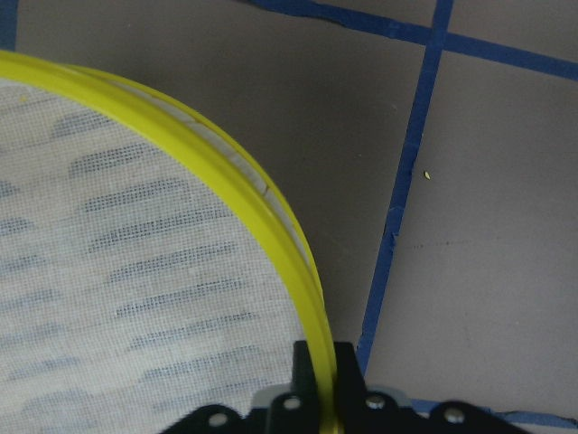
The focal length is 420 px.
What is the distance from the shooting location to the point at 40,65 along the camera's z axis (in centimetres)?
11.1

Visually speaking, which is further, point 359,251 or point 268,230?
point 359,251

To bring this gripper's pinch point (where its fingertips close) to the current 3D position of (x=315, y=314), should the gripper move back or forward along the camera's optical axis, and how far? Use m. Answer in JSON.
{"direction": "back", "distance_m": 0.034}

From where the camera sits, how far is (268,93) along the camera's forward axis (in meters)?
0.243

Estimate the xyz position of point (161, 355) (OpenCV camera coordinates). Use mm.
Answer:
(-52, 55, 167)

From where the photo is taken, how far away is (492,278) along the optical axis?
0.918 feet

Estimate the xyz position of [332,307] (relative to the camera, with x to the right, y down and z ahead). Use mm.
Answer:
(28, 60, 276)

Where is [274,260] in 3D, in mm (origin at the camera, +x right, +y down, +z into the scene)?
(-5, 13, 121)

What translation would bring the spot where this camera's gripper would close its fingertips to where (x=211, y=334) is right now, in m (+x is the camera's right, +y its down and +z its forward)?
(-0.043, -0.012, 0.005)

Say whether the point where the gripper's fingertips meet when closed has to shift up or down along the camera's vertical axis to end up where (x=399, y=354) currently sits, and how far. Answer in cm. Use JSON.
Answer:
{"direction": "down", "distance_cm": 3.7}

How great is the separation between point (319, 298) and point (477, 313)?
19.9 centimetres

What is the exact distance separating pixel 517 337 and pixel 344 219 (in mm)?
151

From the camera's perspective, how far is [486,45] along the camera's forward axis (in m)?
0.246

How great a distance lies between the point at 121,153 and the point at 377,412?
0.382 feet

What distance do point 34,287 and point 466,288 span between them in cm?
24.7

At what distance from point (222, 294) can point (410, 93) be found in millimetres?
167

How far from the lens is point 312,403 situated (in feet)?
0.379

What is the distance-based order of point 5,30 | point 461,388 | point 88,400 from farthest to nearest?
point 461,388 > point 5,30 > point 88,400

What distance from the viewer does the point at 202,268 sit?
0.158 meters

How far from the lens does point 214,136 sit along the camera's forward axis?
0.121 m

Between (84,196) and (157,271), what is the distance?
0.124 feet

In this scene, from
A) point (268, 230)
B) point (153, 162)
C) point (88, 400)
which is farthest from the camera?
point (88, 400)

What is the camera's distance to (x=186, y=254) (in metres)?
0.157

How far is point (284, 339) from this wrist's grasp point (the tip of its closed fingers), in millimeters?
18

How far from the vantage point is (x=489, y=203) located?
0.268m

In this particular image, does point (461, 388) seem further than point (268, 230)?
Yes
